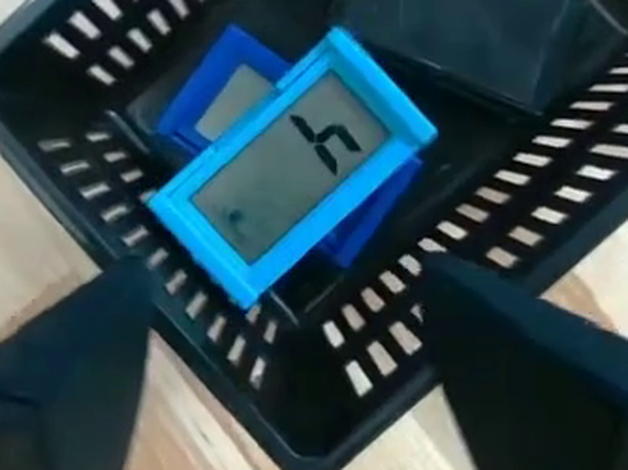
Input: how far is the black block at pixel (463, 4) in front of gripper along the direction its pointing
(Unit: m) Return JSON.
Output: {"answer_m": 0.069}
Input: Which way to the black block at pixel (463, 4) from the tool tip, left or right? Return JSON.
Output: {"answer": "right"}
